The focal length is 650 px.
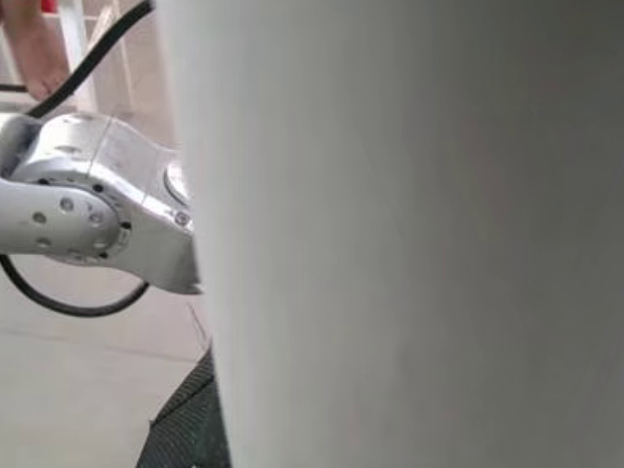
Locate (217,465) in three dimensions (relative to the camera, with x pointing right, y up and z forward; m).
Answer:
(-0.009, -0.023, 0.066)

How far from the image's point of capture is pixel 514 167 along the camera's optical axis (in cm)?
4.1

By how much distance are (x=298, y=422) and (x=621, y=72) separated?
0.038 metres

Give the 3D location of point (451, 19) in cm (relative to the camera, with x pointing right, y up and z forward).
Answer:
(0.8, 1.3, 3.8)

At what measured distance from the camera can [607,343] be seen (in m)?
0.046

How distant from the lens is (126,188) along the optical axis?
266 mm

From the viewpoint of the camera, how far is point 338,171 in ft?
0.146

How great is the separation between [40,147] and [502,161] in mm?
262

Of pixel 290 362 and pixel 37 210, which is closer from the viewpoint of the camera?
pixel 290 362

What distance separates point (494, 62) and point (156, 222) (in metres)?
0.241

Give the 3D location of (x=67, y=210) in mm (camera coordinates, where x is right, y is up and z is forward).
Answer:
(-97, 10, 265)

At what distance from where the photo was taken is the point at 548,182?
1.61 inches

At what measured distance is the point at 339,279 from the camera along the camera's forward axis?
0.159ft

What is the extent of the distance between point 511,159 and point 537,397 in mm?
20

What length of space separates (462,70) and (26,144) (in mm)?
270

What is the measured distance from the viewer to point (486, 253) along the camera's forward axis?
0.044 m

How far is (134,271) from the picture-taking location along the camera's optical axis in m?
0.281

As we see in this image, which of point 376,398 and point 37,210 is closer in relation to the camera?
point 376,398

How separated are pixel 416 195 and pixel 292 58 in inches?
0.49

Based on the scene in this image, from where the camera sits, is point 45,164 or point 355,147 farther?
point 45,164

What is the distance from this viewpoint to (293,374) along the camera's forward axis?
0.055 meters
